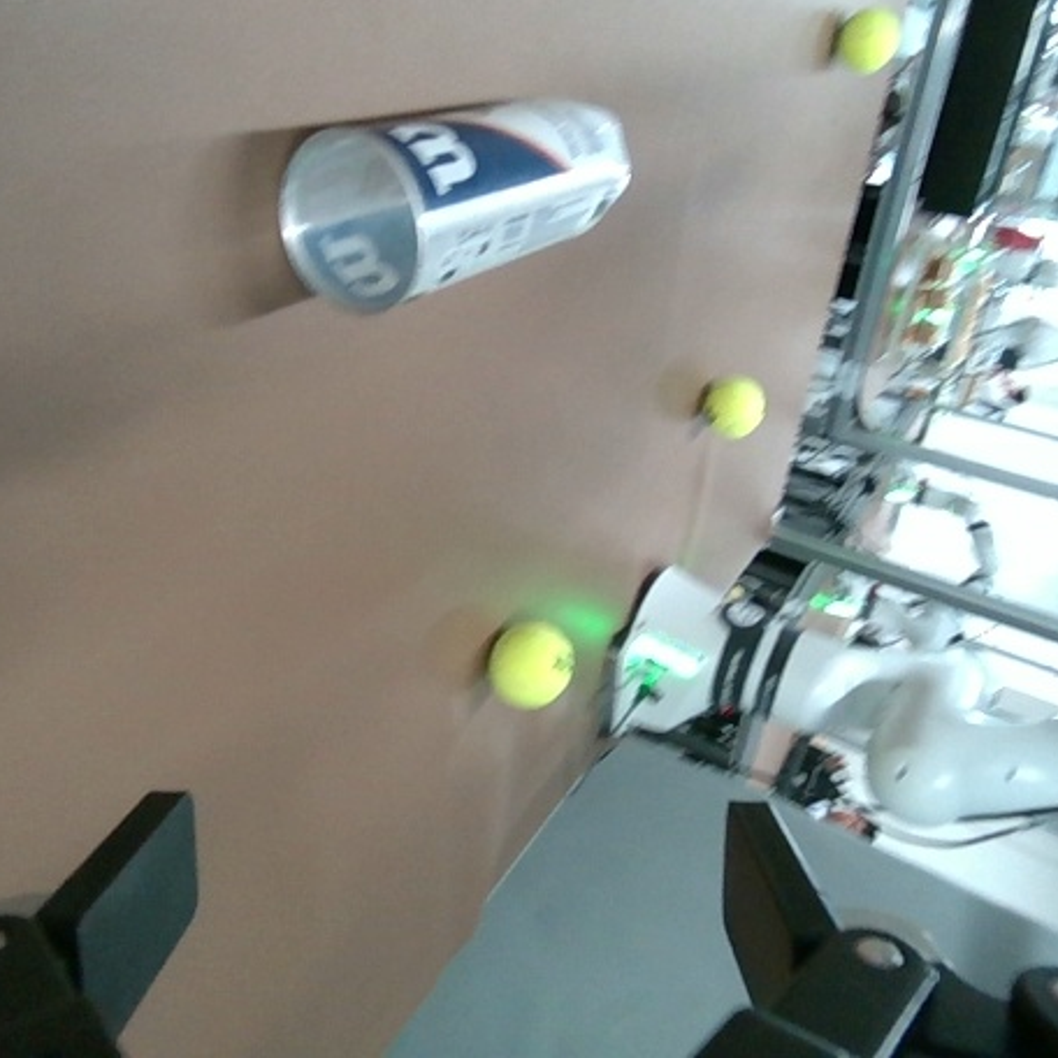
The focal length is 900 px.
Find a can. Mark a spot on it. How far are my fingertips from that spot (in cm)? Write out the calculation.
Where the fingertips would meet: pixel (461, 851), depth ≈ 16.4 cm
Can: pixel (395, 209), depth ≈ 37.1 cm
Forward = object depth − fingertip depth = 37.1 − 16.4 = 20.7 cm
Right of the fingertips ≈ -4.0 cm
Down from the fingertips ≈ -18.7 cm
Distance = √(forward² + right² + down²) = √(20.7² + (-4.0)² + (-18.7)²) = 28.2 cm
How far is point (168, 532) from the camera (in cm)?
39.0
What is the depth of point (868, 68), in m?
1.067
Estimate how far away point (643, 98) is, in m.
0.660
